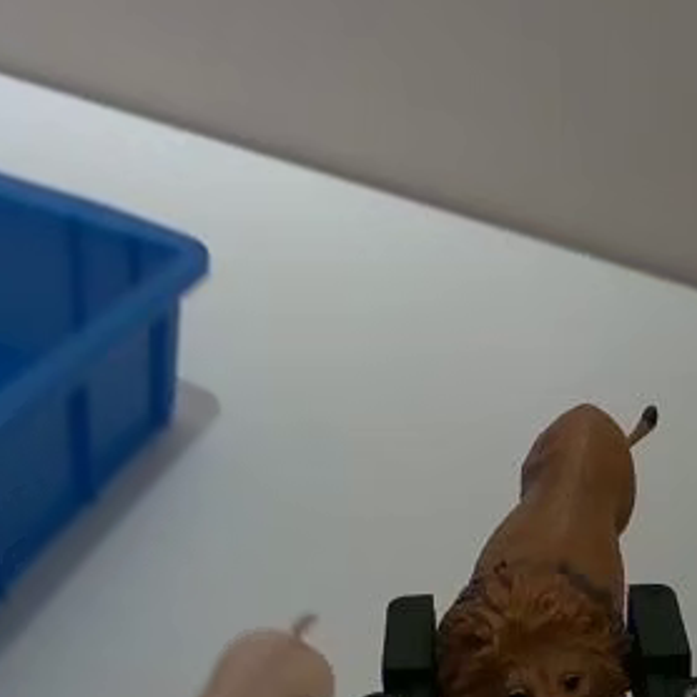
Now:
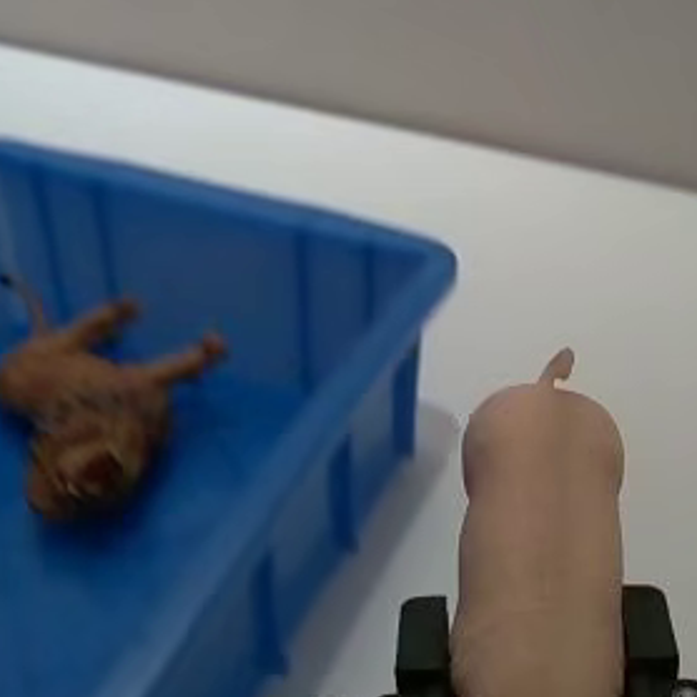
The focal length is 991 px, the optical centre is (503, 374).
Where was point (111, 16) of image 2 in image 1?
out of view
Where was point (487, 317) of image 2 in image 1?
[270, 315]
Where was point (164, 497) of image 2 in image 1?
out of view
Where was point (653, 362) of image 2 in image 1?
[413, 364]
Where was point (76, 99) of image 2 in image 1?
out of view
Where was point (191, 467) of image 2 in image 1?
out of view
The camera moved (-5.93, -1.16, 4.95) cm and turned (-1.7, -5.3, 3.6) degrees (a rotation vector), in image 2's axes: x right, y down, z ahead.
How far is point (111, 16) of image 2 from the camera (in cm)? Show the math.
In image 1: out of view, so can't triangulate
Depth ≈ 56.8 cm
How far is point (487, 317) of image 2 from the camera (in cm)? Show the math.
In image 1: (270, 315)
Lens distortion: small
Without the rotation = (270, 315) rotated by (1.7, 5.3, -3.6) degrees = (360, 298)
Parallax in x = 360 - 487 = -127 px
Pixels from centre = 360 - 503 = -143 px
Depth = (focal length × move right - pixels from centre × move ahead) / parallax = (991 × (-5.93) - (-143) × 4.95) / (-127) = (-5876.63 - (-707.85)) / (-127) = -5168.78 / (-127) = 40.7 cm
